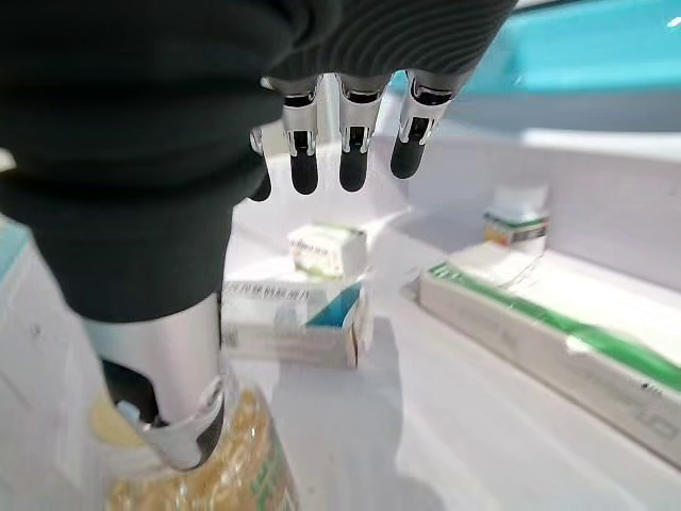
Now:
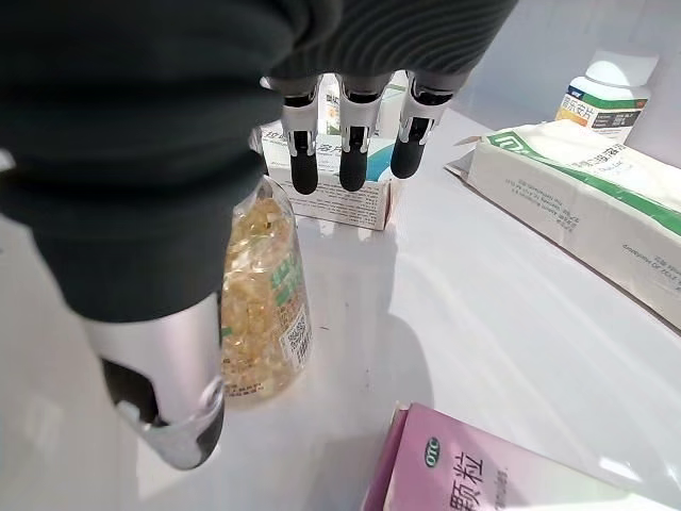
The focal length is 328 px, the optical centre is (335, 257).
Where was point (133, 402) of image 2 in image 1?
on the gripper
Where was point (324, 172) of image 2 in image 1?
[293, 323]
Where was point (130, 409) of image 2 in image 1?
on the gripper
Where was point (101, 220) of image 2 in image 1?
on the gripper
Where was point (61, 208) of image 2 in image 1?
on the gripper
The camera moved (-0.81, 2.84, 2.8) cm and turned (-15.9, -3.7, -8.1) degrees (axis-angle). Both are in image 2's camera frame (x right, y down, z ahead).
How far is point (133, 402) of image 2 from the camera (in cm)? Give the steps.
Match in image 1: it moves with the camera, so can't triangulate
Depth ≈ 6.7 cm
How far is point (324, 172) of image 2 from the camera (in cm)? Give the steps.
Match in image 1: (293, 323)
Lens distortion: small
Without the rotation = (293, 323) rotated by (15.9, 3.7, 8.1) degrees = (313, 226)
Shift in y = 226 - 172 = 54 px
Pixels from centre = 226 - 257 = -31 px
Depth = (focal length * move down - pixels from centre * move ahead) / shift = (328 * 2.84 - (-31) * 2.8) / 54 = (931.52 - (-86.8)) / 54 = 1018.32 / 54 = 18.9 cm
